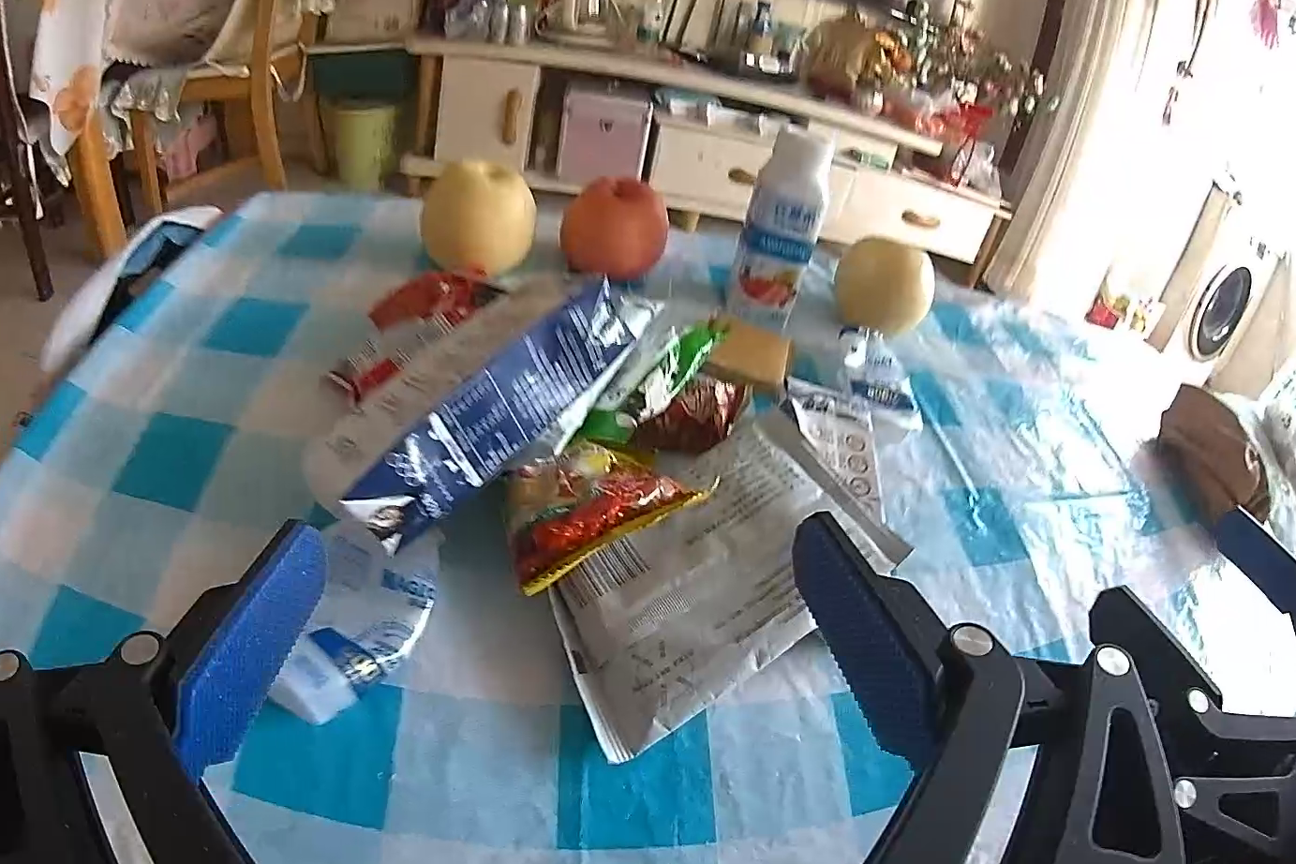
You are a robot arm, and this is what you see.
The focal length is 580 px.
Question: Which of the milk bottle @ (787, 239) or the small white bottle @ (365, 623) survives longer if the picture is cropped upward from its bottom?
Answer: The milk bottle

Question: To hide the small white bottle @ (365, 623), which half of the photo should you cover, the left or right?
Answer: Left

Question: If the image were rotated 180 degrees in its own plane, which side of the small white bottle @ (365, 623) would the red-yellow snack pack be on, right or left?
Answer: Left

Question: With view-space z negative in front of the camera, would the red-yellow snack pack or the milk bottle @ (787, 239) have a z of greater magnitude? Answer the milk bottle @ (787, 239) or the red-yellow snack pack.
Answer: The milk bottle

